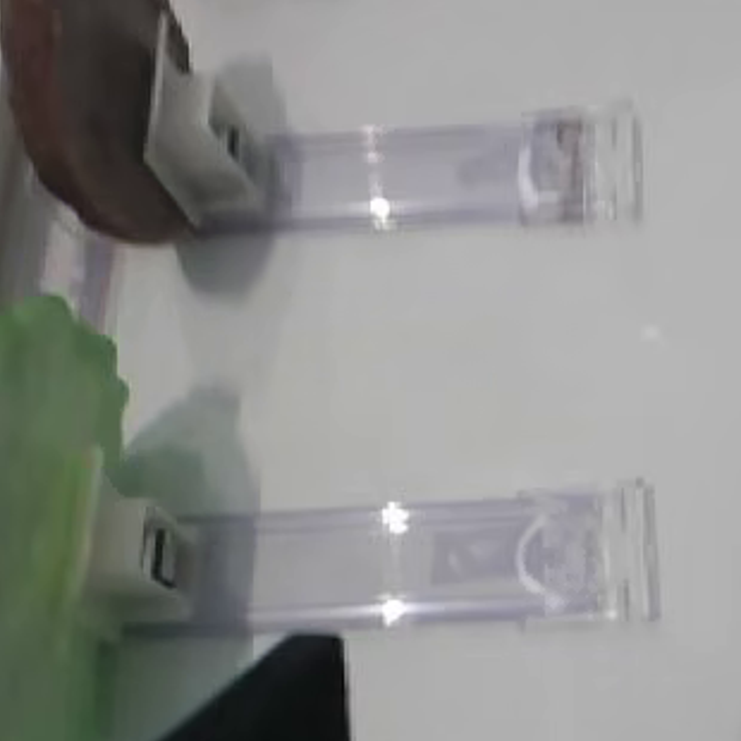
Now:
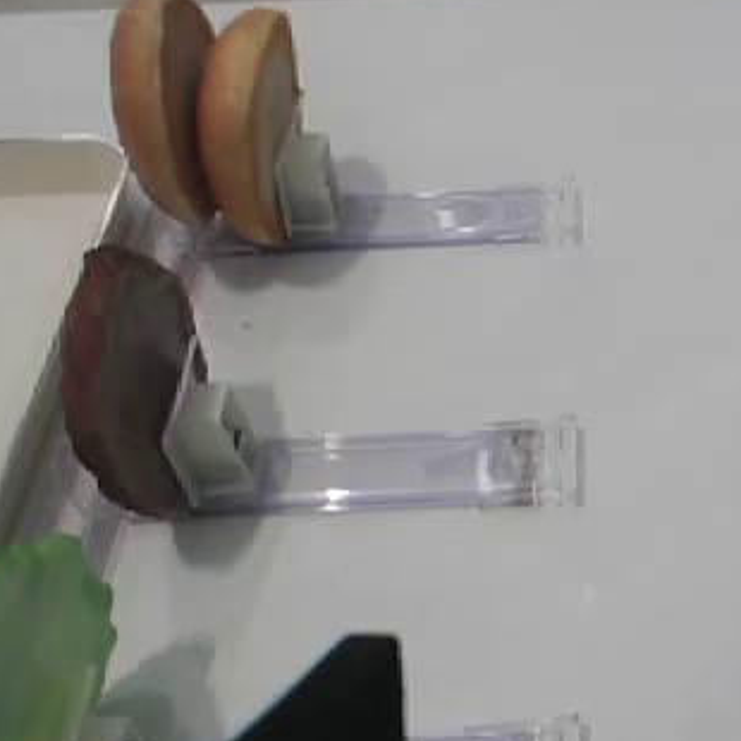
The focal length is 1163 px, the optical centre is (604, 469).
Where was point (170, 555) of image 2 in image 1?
[178, 283]
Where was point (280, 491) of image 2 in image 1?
[292, 203]
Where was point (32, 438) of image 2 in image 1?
[0, 152]
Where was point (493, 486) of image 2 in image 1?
[538, 196]
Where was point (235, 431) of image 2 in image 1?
[229, 132]
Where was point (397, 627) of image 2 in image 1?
[438, 371]
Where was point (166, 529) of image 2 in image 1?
[168, 252]
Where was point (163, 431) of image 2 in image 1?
[144, 141]
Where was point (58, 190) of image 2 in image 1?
out of view
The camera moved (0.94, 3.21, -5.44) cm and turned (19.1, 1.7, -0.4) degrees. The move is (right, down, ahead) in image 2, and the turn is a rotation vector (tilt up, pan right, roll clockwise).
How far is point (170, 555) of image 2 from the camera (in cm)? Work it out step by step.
In image 1: (178, 283)
Lens distortion: small
Corrected for the turn = (178, 283) rotated by (-19.1, -1.7, 0.4) degrees = (137, 671)
Parallax in y = 671 - 555 = 116 px
Pixels from centre = 671 - 469 = 202 px
Depth = (focal length * move down - pixels from centre * move ahead) / parallax = (1163 * 3.21 - 202 * (-5.44)) / 116 = (3733.23 - (-1098.88)) / 116 = 4832.11 / 116 = 41.7 cm
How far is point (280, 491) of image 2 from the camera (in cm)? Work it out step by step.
In image 1: (292, 203)
Lens distortion: small
Corrected for the turn = (292, 203) rotated by (-19.1, -1.7, 0.4) degrees = (262, 593)
Parallax in y = 593 - 491 = 102 px
Pixels from centre = 593 - 469 = 124 px
Depth = (focal length * move down - pixels from centre * move ahead) / parallax = (1163 * 3.21 - 124 * (-5.44)) / 102 = (3733.23 - (-674.56)) / 102 = 4407.79 / 102 = 43.2 cm
